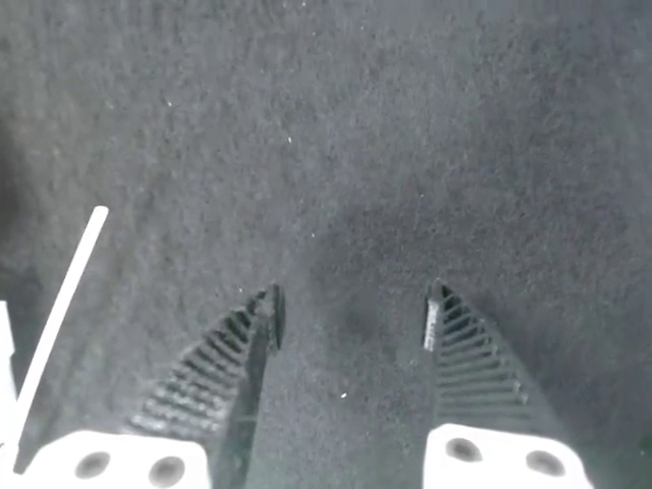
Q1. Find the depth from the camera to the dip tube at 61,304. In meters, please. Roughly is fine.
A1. Roughly 0.15 meters from the viewpoint.

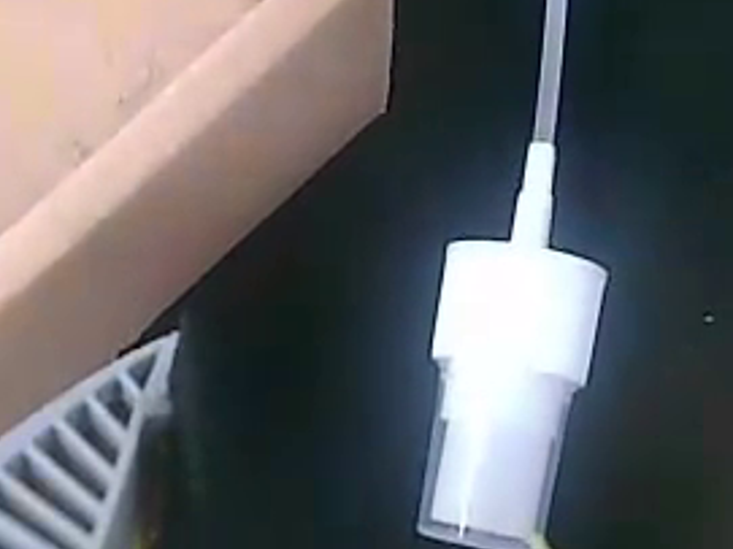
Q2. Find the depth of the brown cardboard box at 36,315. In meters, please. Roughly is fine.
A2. Roughly 0.16 meters from the viewpoint.

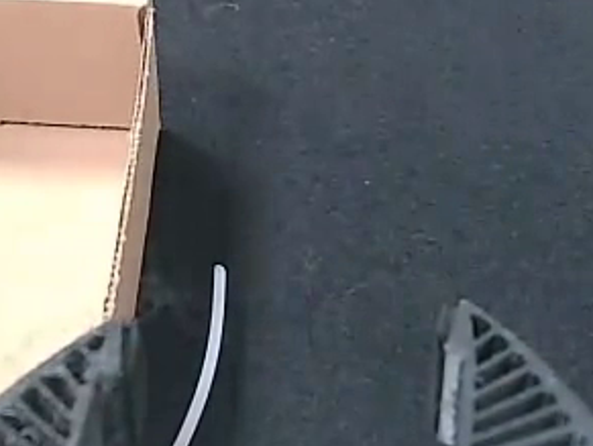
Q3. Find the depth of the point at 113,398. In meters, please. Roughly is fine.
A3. Roughly 0.12 meters from the viewpoint.

